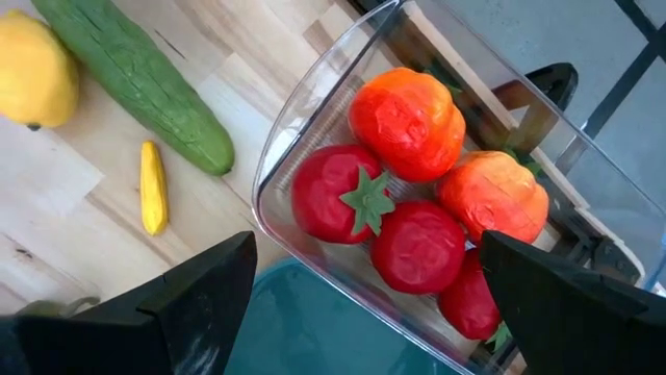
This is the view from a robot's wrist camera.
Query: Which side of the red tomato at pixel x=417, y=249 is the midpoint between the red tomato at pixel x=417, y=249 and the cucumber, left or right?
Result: left
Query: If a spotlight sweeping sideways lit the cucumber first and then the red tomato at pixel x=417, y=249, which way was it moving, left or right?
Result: right
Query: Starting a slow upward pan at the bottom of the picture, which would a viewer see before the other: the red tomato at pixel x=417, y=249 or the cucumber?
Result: the red tomato
